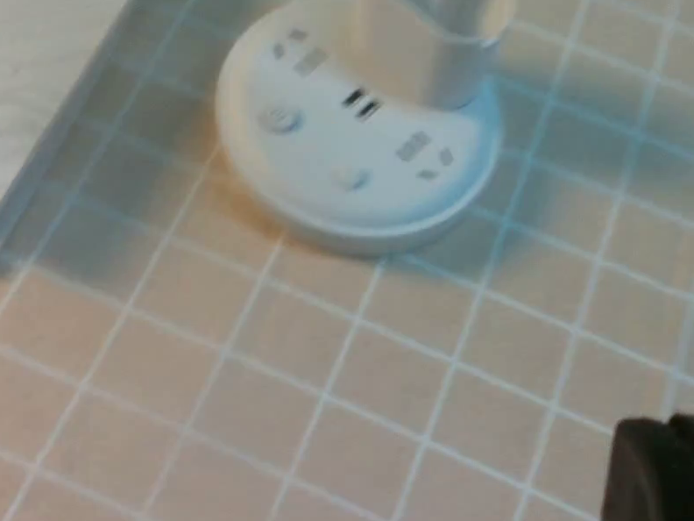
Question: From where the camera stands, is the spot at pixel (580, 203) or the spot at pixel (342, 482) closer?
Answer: the spot at pixel (342, 482)

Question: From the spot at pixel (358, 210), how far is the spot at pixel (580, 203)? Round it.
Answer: 0.12 m

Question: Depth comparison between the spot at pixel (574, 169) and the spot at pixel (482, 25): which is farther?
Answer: the spot at pixel (574, 169)

